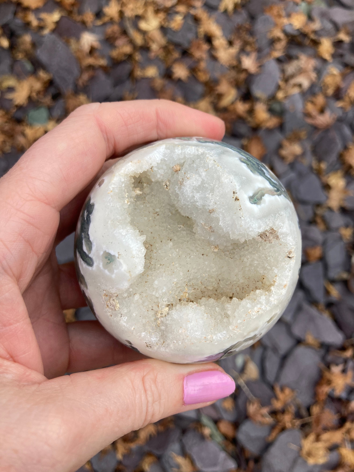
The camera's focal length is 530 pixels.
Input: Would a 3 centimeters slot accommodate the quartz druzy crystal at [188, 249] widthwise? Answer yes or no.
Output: No
